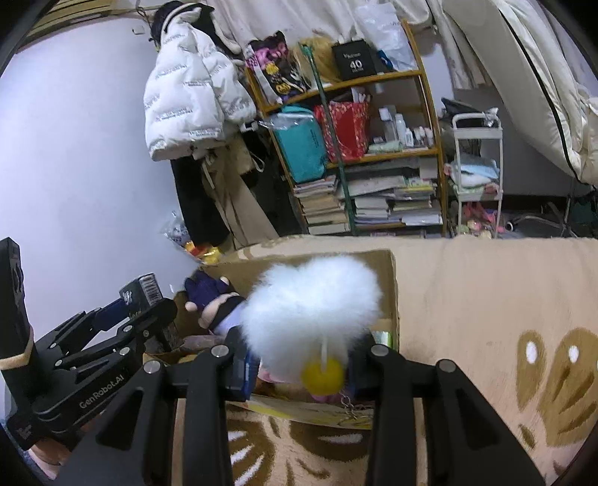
Is there a fluffy white plush in this image? Yes or no?

Yes.

Between the surface at (350,159) and the patterned blanket at (486,299), how far is it? Round it. Tell me briefly.

Around 78 centimetres.

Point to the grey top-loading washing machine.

I don't see any grey top-loading washing machine in this image.

